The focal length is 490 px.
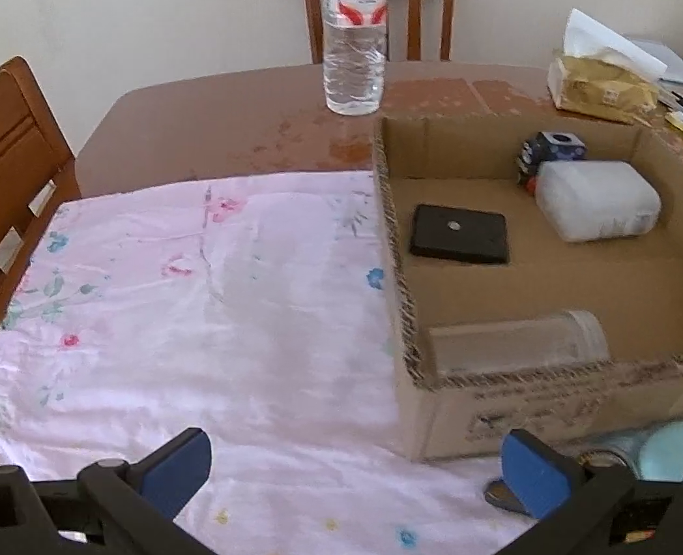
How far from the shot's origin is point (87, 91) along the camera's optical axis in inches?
46.88

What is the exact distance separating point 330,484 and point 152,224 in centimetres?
26.0

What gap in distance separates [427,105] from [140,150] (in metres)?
0.322

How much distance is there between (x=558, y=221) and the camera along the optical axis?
332mm

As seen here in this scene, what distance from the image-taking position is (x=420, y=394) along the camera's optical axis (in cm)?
18.1

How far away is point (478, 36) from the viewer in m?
1.185

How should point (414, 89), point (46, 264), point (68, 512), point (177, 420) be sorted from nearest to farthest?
point (68, 512), point (177, 420), point (46, 264), point (414, 89)

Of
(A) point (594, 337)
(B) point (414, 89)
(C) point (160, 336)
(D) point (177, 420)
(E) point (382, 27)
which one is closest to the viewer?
(A) point (594, 337)

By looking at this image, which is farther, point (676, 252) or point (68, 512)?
point (676, 252)

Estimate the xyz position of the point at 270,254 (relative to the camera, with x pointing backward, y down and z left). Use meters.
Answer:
(-0.344, -0.017, 0.051)

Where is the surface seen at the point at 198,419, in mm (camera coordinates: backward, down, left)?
(-251, 77, 79)

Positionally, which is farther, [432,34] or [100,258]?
[432,34]

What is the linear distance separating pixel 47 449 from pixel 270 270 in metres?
0.190

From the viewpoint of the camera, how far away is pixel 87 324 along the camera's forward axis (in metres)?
0.305

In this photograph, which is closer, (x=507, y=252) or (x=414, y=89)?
(x=507, y=252)

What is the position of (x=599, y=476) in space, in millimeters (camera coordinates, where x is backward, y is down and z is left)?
(-82, 39, -52)

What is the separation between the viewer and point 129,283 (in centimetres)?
33.1

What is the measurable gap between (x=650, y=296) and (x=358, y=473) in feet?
0.763

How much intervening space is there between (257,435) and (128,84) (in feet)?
4.171

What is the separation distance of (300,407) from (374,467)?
2.09 inches

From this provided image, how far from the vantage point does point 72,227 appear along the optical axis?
0.387m

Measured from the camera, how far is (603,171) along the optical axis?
326mm

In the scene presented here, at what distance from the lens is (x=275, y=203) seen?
0.386 metres
